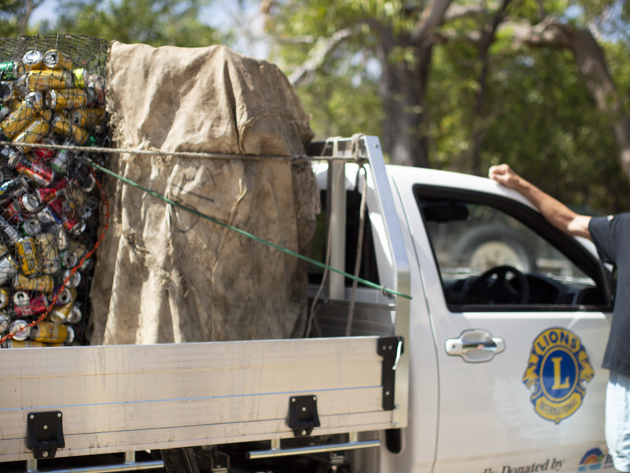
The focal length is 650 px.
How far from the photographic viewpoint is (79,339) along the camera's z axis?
2.65 m

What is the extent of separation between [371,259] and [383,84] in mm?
8104

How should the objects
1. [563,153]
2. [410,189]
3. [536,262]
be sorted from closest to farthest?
[410,189], [536,262], [563,153]

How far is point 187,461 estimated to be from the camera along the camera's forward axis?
2.32 meters

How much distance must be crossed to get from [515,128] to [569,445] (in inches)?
373

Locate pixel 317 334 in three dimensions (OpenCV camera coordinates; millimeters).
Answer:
(12, 455, 3040)

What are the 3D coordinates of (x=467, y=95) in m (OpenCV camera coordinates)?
(2.91, -2.69, 12.38)

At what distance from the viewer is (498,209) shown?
10.7 ft

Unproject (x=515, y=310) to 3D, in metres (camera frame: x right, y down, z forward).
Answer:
(0.92, 0.34, 2.97)

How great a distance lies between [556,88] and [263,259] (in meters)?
10.7

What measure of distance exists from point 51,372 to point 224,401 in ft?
1.83

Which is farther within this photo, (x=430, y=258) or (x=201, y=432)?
(x=430, y=258)

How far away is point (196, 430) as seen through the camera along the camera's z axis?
2179 millimetres

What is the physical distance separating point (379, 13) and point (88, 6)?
393 centimetres

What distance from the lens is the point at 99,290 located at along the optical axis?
2605mm

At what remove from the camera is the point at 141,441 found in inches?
83.3

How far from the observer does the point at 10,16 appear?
6598 mm

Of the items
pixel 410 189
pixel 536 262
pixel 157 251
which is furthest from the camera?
pixel 536 262

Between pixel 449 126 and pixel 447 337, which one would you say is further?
pixel 449 126

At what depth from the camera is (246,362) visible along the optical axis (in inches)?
87.3

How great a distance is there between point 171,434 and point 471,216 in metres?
10.1

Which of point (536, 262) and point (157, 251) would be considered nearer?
point (157, 251)

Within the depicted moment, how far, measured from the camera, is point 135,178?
2537 millimetres
